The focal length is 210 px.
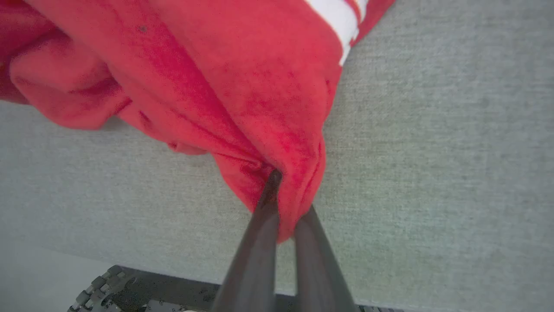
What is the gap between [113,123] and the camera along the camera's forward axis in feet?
0.38

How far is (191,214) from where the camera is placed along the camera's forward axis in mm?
120

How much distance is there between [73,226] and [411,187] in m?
0.21

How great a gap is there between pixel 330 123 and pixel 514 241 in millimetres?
93

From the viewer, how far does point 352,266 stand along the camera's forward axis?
10.5 centimetres

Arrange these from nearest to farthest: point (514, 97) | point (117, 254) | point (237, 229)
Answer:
1. point (514, 97)
2. point (237, 229)
3. point (117, 254)

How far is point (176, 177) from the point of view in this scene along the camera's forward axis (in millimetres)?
116

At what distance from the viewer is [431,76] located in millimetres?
79

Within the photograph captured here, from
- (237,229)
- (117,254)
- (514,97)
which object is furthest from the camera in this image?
(117,254)

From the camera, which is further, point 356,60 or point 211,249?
point 211,249

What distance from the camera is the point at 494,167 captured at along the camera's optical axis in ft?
0.27

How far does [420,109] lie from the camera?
0.271 feet

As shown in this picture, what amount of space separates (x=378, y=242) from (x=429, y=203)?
0.03 meters

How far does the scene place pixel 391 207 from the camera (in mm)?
94

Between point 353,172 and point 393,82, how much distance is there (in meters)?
0.04

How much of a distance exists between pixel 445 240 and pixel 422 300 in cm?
3.4

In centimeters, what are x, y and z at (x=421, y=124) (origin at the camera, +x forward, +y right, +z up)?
(8.4, 5.6, 1.2)

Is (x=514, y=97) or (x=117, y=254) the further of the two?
(x=117, y=254)

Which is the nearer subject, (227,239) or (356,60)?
(356,60)

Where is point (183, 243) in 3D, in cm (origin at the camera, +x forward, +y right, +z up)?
(12.5, -5.6, -5.3)

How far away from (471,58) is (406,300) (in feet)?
0.36

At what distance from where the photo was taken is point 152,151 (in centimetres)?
11.5

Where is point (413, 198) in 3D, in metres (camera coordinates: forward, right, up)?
(0.092, 0.058, -0.019)
